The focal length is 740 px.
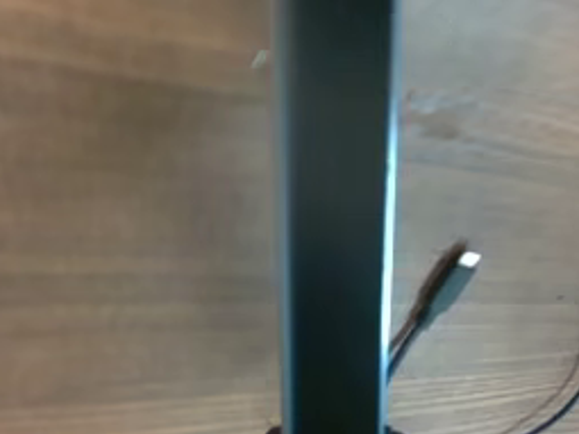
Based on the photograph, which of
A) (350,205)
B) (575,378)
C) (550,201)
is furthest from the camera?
(575,378)

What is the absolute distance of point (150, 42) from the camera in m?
0.193

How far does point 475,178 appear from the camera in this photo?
27.9 cm

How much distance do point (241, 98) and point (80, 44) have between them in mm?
48

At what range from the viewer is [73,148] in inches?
7.94

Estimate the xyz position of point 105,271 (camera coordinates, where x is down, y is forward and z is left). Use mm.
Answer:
(17, 230, 56)

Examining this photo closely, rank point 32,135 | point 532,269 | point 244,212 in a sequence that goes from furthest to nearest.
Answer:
point 532,269 → point 244,212 → point 32,135

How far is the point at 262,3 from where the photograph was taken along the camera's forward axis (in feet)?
0.653

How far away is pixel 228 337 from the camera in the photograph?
10.70 inches

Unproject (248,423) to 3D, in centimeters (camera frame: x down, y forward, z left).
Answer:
(8.6, 30.9, 1.6)

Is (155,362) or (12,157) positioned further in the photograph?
(155,362)

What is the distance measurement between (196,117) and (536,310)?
221mm

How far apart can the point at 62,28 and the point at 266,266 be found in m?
0.110

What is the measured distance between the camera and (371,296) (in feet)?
0.197

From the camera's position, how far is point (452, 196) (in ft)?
0.917

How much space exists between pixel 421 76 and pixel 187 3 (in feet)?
0.276

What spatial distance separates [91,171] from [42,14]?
0.047 meters

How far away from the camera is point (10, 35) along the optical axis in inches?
6.99

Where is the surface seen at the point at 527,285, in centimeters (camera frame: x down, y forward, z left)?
(3.2, 33.9, -11.2)

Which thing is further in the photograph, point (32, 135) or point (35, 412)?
point (35, 412)

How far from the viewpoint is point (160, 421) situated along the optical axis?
283mm

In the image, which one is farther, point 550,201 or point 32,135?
point 550,201

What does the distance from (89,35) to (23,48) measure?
0.016 metres
